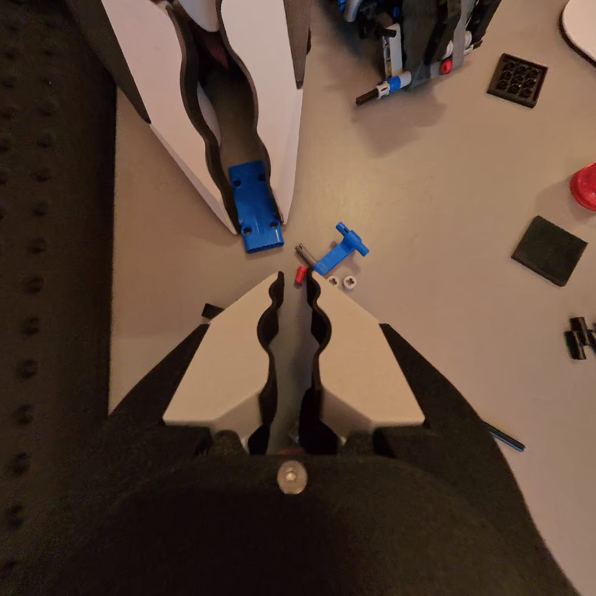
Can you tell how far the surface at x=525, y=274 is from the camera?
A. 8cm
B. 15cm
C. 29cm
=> B.
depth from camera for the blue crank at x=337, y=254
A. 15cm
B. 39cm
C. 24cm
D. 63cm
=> A.
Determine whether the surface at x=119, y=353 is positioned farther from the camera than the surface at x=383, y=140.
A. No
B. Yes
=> A.
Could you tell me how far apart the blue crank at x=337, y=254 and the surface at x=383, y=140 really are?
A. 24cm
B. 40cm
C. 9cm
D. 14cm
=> C.
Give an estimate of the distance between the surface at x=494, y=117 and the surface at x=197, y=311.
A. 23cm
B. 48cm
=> A.
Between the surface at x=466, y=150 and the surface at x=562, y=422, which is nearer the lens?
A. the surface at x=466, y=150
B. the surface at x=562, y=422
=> B.
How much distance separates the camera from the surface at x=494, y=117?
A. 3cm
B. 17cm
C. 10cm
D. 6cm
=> B.
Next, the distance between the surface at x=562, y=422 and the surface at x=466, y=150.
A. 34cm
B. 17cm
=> B.
